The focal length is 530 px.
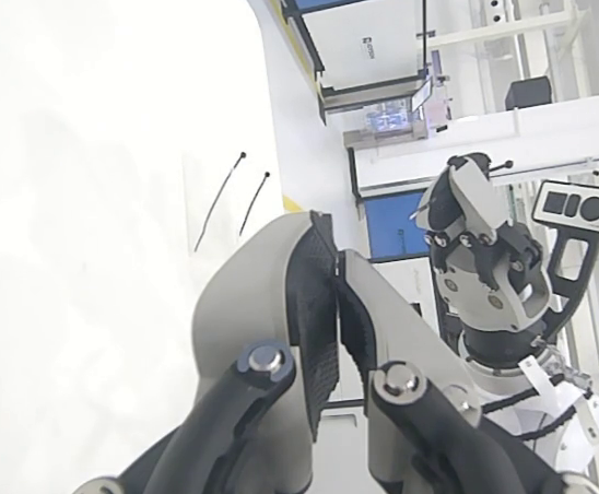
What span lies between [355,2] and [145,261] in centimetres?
335.6

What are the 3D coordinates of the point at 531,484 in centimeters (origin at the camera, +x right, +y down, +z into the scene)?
(3.5, 3.6, 7.3)

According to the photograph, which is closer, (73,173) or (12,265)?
(12,265)

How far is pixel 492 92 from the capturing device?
177.84 inches

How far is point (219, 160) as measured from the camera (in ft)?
1.738

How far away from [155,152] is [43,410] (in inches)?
8.56

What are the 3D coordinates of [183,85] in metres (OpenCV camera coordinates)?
(-0.107, -0.149, 0.468)

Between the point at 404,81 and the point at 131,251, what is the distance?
4.061 metres

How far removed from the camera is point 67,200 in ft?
0.948

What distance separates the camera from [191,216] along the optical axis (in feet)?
1.483

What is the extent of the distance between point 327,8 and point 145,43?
3233 millimetres

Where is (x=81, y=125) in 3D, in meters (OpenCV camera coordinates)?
(-0.133, -0.074, 0.312)

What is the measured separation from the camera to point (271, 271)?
0.108 metres

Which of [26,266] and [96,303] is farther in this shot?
[96,303]

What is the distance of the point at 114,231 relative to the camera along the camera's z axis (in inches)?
13.03

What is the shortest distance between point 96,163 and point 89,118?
0.028m

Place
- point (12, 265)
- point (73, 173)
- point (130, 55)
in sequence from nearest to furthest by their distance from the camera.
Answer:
point (12, 265)
point (73, 173)
point (130, 55)

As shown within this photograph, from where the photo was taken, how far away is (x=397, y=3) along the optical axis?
10.741 ft

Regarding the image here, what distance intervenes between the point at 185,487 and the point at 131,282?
0.286 metres

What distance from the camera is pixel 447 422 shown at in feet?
0.263

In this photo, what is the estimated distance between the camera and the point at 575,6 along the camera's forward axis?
4180mm

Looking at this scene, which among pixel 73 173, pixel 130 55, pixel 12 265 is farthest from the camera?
pixel 130 55

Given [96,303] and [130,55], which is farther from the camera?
[130,55]
